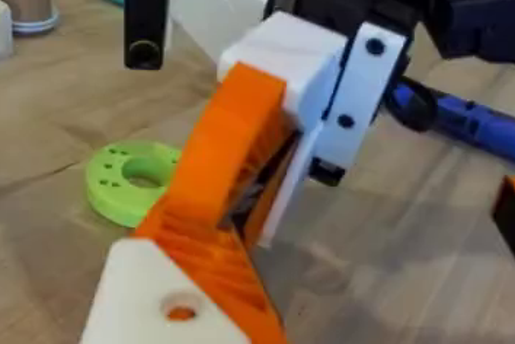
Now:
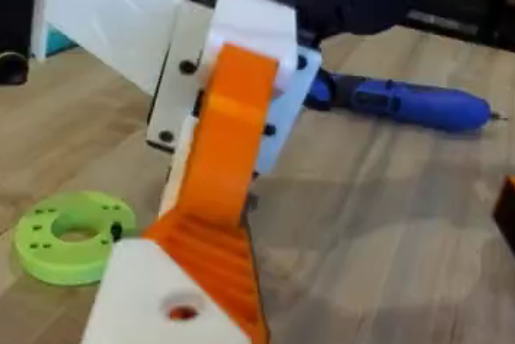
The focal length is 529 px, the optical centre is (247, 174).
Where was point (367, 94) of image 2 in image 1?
[445, 110]
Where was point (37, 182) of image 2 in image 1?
[112, 125]
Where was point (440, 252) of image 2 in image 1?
[494, 281]
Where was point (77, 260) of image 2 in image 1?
[140, 204]
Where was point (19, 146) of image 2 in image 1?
[100, 87]
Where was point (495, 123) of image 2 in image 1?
out of view
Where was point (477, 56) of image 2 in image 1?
out of view
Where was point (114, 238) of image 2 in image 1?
hidden
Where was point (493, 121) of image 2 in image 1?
out of view
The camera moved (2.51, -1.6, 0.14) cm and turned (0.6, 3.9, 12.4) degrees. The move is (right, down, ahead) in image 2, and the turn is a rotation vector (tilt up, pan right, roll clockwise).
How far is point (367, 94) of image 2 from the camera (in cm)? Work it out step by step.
Same point in image 1: (445, 110)
Lens distortion: small
With the camera's turn undone = (445, 110) rotated by (-0.6, -3.9, -12.4) degrees = (388, 81)
Parallax in x = 388 - 367 = 21 px
Pixels from centre = 388 - 247 = 141 px
Depth = (focal length * move right - pixels from centre * move ahead) / parallax = (529 * 2.51 - 141 * 0.14) / 21 = (1327.79 - 19.74) / 21 = 1308.05 / 21 = 62.3 cm
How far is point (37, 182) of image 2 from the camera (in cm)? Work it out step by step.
Same point in image 1: (112, 125)
Lens distortion: small
With the camera's turn undone = (112, 125) rotated by (-0.6, -3.9, -12.4) degrees = (66, 164)
Parallax in x = 66 - 37 = 29 px
Pixels from centre = 66 - 247 = -181 px
Depth = (focal length * move right - pixels from centre * move ahead) / parallax = (529 * 2.51 - (-181) * 0.14) / 29 = (1327.79 - (-25.34)) / 29 = 1353.13 / 29 = 46.7 cm
